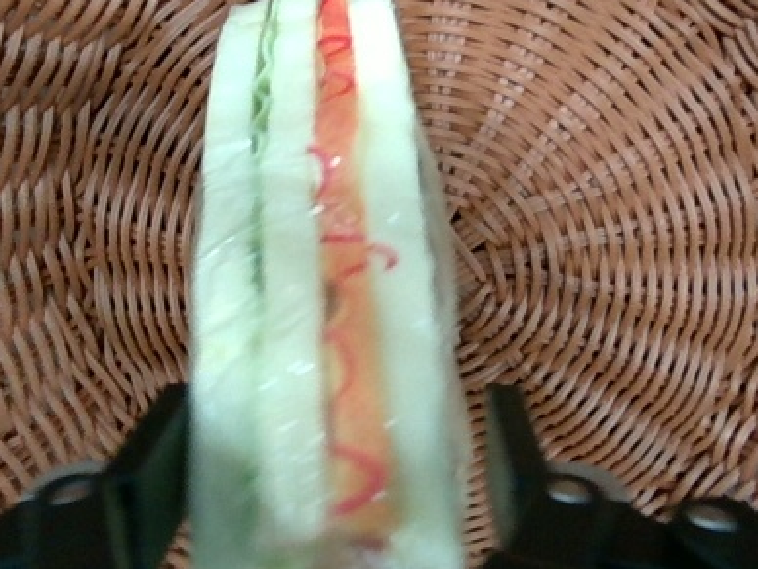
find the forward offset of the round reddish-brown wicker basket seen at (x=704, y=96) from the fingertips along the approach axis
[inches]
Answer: Along the gripper's pointing direction, the round reddish-brown wicker basket seen at (x=704, y=96) lies ahead of the fingertips by 2.8 inches.
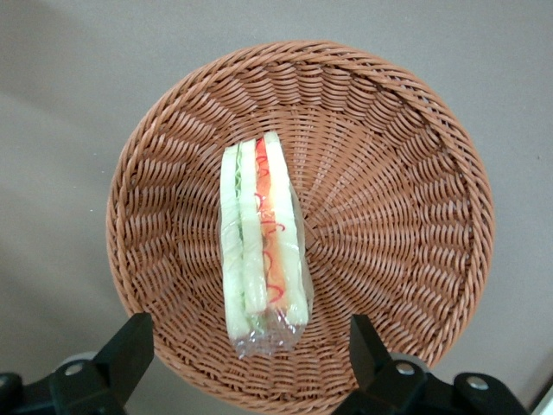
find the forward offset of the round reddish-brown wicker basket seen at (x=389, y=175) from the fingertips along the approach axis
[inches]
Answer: Along the gripper's pointing direction, the round reddish-brown wicker basket seen at (x=389, y=175) lies ahead of the fingertips by 5.1 inches.
